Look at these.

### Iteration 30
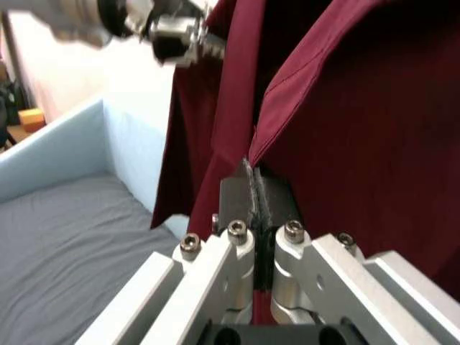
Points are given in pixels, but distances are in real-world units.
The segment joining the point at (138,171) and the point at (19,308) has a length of 57.4 centimeters.

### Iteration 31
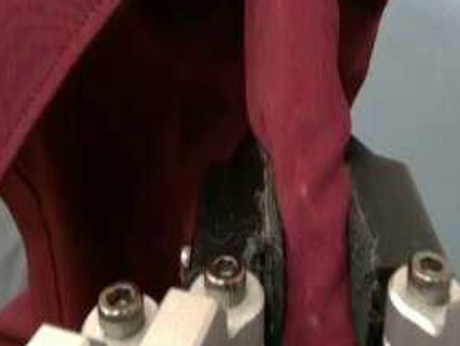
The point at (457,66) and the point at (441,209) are 15.1 centimeters apart.
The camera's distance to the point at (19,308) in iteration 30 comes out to 67.7 centimeters.
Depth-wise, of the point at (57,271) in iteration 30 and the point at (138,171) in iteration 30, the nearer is the point at (57,271) in iteration 30.
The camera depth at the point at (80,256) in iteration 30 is 83.7 centimeters.
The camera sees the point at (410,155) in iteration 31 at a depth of 65.2 centimeters.
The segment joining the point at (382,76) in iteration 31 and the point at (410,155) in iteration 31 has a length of 8.6 centimeters.
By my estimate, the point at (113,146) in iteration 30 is 125.6 centimeters from the camera.
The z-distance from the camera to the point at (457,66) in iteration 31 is 56.8 centimeters.
